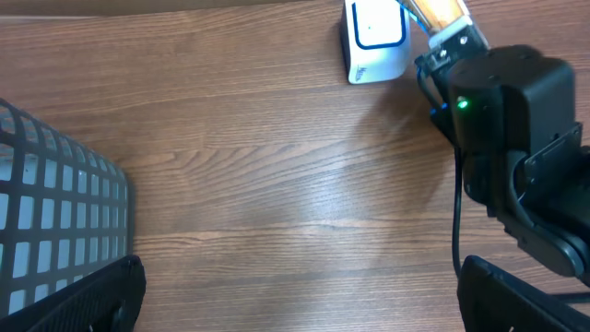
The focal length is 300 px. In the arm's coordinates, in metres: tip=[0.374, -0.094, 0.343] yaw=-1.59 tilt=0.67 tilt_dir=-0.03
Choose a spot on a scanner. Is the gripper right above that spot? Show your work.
Scanner: at (377, 37)
Spot straight below the gripper: (293, 242)
Gap right in the picture ≈ 0.115 m
Gap up in the picture ≈ 0.288 m
Picture right, in the arm's axes = (cos(yaw), sin(yaw)) = (cos(-1.59), sin(-1.59)) = (-0.019, -1.000)
Picture up, in the arm's axes = (-sin(yaw), cos(yaw)) = (1.000, -0.019)
Move = gap right × picture right + gap up × picture up = 0.115 × (-0.019, -1.000) + 0.288 × (1.000, -0.019) = (0.286, -0.120) m
New position = tip + move = (0.374, -0.094) + (0.286, -0.120) = (0.660, -0.214) m
Length of the move = √(0.286² + (-0.120)²) = 0.310 m
Lined up (within 0.02 m)? 0.310 ≥ 0.02, so no
